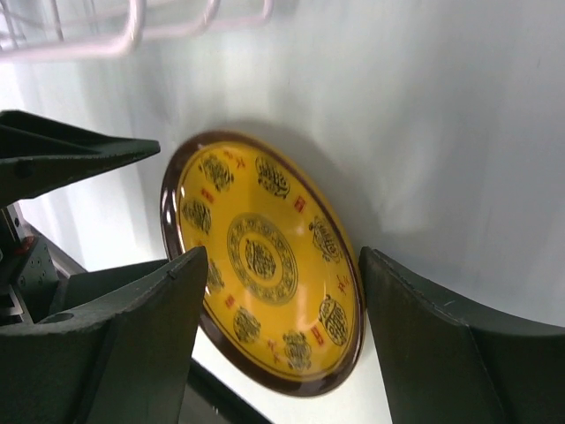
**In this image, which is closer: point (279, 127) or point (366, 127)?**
point (366, 127)

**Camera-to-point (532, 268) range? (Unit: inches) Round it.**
4 inches

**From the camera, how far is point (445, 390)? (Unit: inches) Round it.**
3 inches

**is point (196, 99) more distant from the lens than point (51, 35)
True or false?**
false

